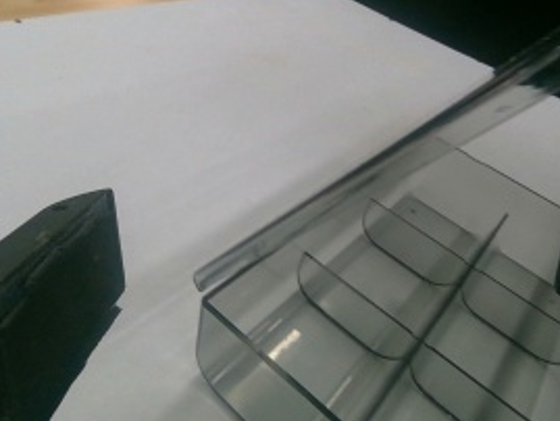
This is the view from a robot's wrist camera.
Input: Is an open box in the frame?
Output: yes
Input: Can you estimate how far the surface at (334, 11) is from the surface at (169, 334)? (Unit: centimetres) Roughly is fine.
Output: approximately 48 cm
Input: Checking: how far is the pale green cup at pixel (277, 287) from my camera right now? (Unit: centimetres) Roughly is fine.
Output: I can't tell, because I don't see any pale green cup.
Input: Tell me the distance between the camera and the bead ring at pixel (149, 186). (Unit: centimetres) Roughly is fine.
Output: The camera can't see the bead ring from here.
